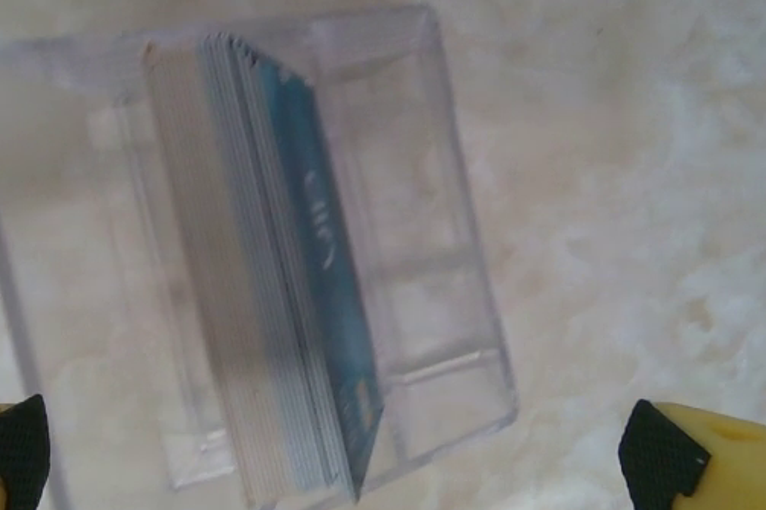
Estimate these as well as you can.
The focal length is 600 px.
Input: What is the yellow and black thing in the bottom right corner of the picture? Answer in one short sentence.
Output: It is one of the gripper's fingers, with a black pad on its tip.
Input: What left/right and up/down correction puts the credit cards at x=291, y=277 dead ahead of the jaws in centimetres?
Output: Left: 0.7 cm, then up: 1.4 cm
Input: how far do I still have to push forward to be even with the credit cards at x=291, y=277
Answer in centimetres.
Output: 2.3 cm
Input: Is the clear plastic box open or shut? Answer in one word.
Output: Open
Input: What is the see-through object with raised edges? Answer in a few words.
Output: A clear plastic box
